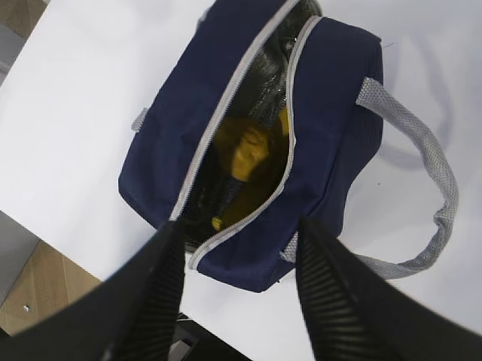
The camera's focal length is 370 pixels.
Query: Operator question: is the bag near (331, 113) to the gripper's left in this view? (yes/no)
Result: no
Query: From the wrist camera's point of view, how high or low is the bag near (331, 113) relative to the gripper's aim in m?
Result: Measured in the wrist cam image, the bag near (331, 113)'s vertical distance from the end effector's aim line is 0.006 metres up.
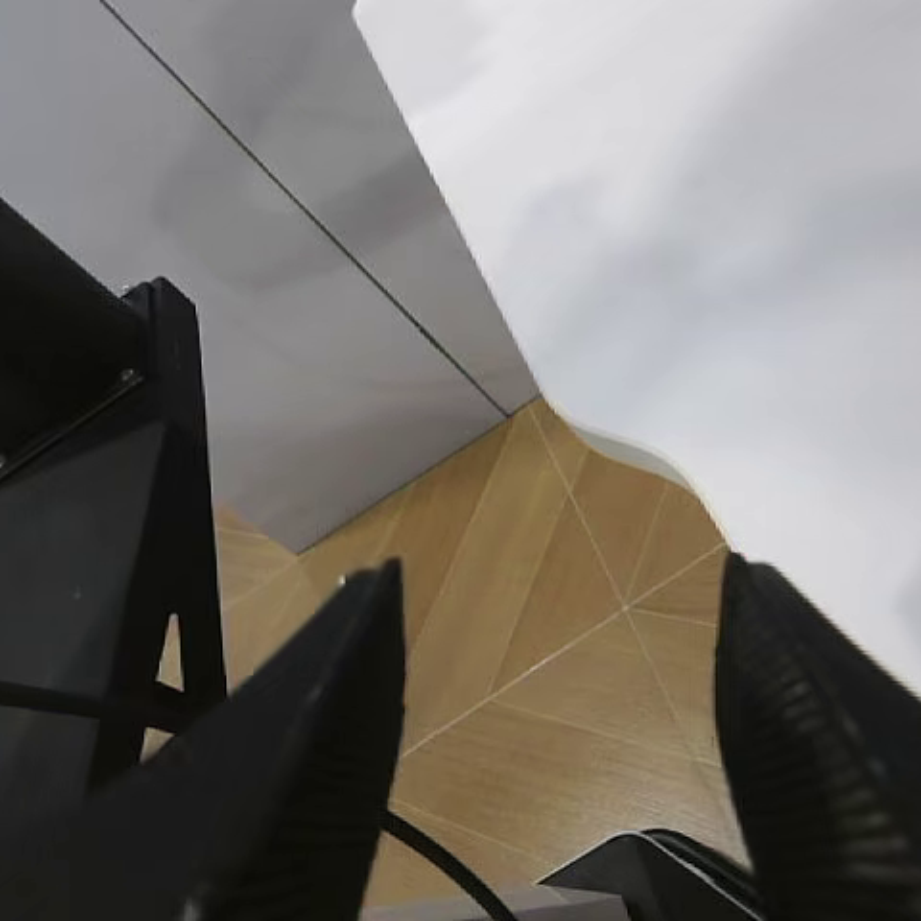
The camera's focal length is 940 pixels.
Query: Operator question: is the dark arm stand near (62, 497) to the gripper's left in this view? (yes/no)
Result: yes
